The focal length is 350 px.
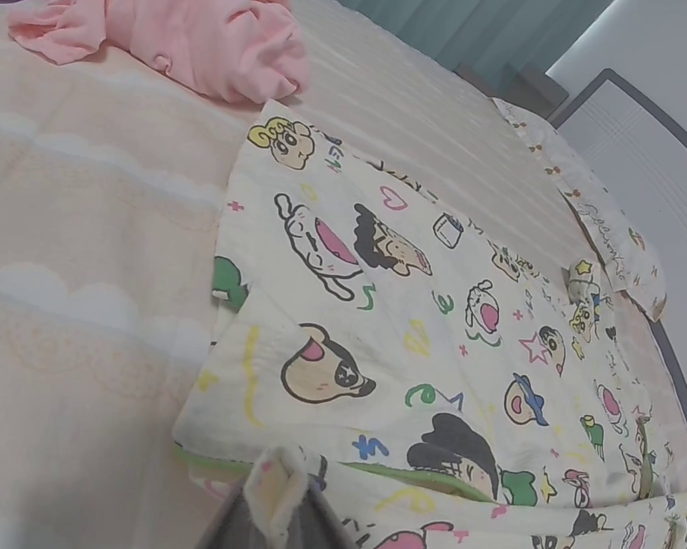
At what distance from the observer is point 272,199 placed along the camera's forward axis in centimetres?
17.1

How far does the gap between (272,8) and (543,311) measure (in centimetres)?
32.7

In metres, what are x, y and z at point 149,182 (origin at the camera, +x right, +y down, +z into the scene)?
(-0.087, -0.044, 0.140)

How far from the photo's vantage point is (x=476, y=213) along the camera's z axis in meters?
0.344

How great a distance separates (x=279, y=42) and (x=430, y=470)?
259 mm

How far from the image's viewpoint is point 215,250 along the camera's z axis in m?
0.135

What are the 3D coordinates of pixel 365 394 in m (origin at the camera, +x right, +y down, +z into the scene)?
(0.009, 0.047, 0.132)

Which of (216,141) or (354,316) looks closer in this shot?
(354,316)

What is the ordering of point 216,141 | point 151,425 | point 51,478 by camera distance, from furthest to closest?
point 216,141
point 151,425
point 51,478

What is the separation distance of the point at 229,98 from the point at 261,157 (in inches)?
2.44

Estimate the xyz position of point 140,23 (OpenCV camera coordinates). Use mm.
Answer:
(-121, -166, 170)

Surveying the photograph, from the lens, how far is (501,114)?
3.394ft

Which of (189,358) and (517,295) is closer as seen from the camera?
(189,358)

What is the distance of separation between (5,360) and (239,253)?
0.313ft

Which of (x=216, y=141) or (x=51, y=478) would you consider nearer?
(x=51, y=478)

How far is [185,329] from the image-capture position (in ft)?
0.363

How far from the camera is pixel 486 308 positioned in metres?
0.244

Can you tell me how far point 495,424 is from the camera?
18.3cm

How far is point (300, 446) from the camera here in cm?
10.1

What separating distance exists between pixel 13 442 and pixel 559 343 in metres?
0.362

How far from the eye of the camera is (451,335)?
0.663 feet

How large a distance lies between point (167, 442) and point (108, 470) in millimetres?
19

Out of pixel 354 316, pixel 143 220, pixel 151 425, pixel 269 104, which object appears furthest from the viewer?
pixel 269 104
